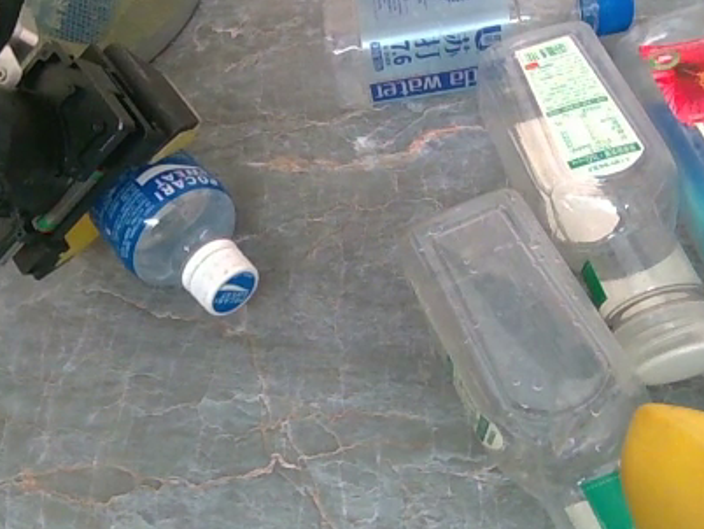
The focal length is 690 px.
Input: Does a tool sliding straight from the blue-capped bottle @ (168,216) to the small bottle @ (405,37) move toward the image's left edge?
A. no
B. yes
Output: A
Input: Working leftmost-first in the camera view, which should be grasped before the other, the white cap @ (219,274) or the small bottle @ (405,37)?
A. the white cap
B. the small bottle
Output: A
Input: Compared with the spot now at the image centre, does the white cap @ (219,274) slip out of the picture earlier or later when the camera turns left?
A. later
B. earlier
Output: A
Input: Discarding the one that sits lower in the picture, which of the blue-capped bottle @ (168,216) or the small bottle @ (405,37) is kept?
A. the small bottle
B. the blue-capped bottle
Output: A
